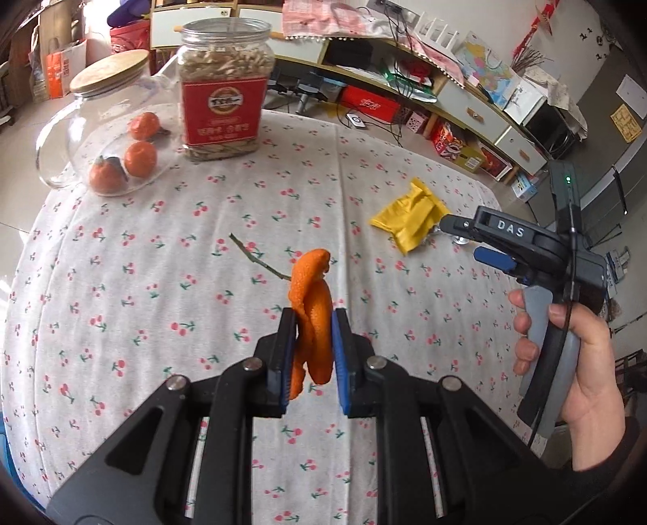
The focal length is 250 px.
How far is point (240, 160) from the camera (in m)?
0.257
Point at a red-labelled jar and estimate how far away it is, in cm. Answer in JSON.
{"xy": [225, 57], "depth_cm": 15.8}
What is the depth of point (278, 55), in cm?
76.7
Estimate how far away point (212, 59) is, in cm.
15.3
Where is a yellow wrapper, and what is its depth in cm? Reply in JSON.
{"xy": [409, 217], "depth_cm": 27.1}
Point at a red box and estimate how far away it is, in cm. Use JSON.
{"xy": [367, 103], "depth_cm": 100.0}
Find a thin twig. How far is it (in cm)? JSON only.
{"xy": [254, 259], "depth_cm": 20.9}
